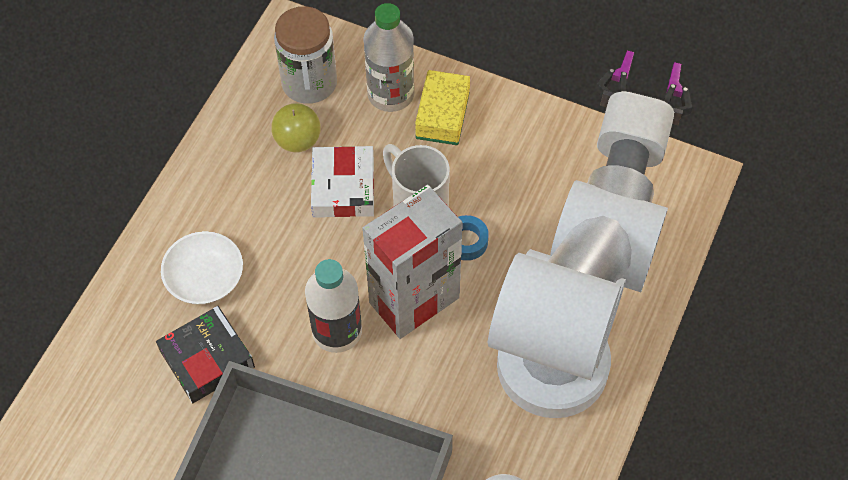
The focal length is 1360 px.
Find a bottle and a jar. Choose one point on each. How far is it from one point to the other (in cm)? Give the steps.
Bottle: at (333, 307), depth: about 148.7 cm
Jar: at (305, 55), depth: about 166.5 cm
Offset across the image: about 30.4 cm
Depth offset = 166.5 - 148.7 = 17.8 cm
Straight-line distance = sqrt(offset across the image^2 + depth offset^2) = sqrt(30.4^2 + 17.8^2) = 35.2 cm
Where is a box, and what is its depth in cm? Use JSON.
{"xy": [413, 260], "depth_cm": 144.7}
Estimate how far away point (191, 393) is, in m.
1.527
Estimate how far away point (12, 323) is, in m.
2.528
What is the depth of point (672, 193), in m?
1.684
